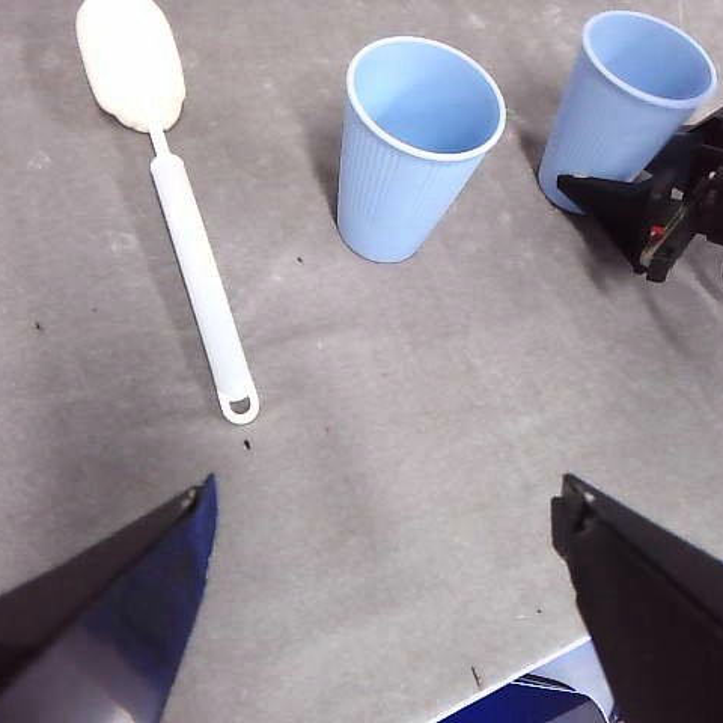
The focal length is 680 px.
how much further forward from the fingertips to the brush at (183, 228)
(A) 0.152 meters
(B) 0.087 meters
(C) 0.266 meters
C
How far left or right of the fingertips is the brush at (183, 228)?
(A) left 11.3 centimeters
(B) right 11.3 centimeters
A
